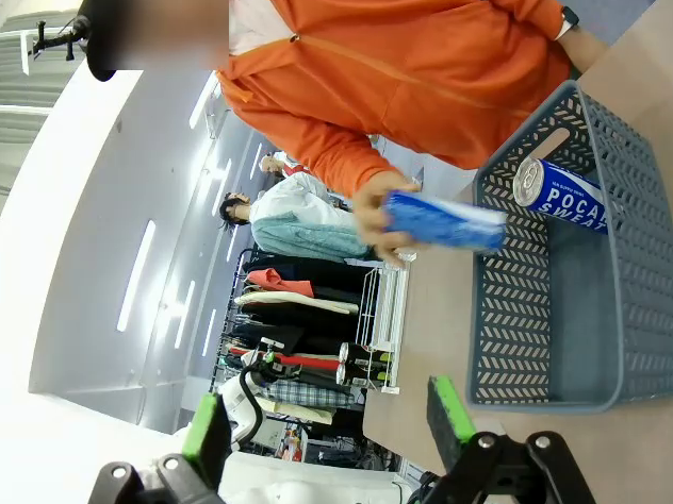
Q: I'd like to know how much farther point (103,298) is than point (102,129) from where the camera is. In cm, please. Roughly is fine. Leave out the unit.
A: 33
Q: Would point (609,384) be farther from the viewpoint than point (47,139)? Write 1 for yes and 0 for no.
A: 0
Q: Give the depth of point (292,114) relative to the camera. In cm, please. Roughly is fine. Leave out the unit.
A: 67
Q: What's the camera's distance to point (63,191)? In cm, please. Roughly is fine. Leave out the unit.
A: 191
Q: Tell me how far into the scene point (392,102) sits, measured from the camera. In cm, please. Roughly is fine. Leave out the unit.
A: 58
Q: What's the as-the-crow-flies distance from point (63,191) to point (392,102)? In cm, please. Roughly is fine. Leave out the unit.
A: 220
Q: Point (609,384) to point (102,129), how far? In cm, please. Roughly is fine. Leave out the unit.
A: 280
